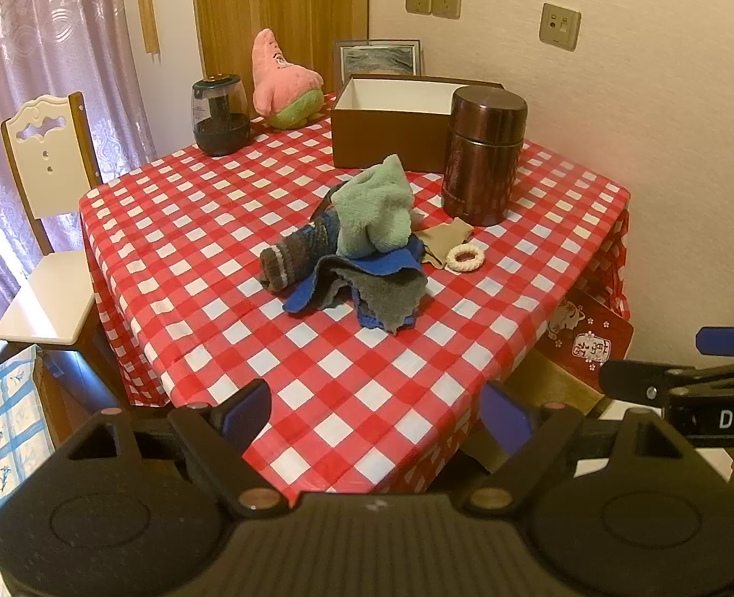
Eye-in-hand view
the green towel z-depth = 43.2 cm
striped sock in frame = YES
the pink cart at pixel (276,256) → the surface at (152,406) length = not visible
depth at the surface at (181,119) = 99.3 cm
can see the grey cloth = YES
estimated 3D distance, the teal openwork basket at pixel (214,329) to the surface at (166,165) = not found
